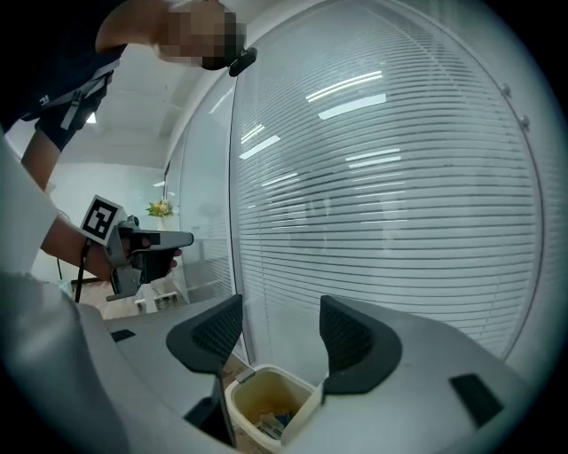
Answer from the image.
how far away is point (391, 229) from the camera in this shot
Answer:
24.0cm.
Give the depth of point (336, 272) relative to the camera.
Answer:
31.9cm.
Compare the depth of point (392, 270) and point (200, 195); which is closer to the camera?
Answer:
Point (392, 270).
Which is closest to the camera between point (267, 324) and point (176, 139)?
Answer:
Point (267, 324).
Work out how far point (287, 283) is from the camera's viewpoint.
Answer:
41.8cm.
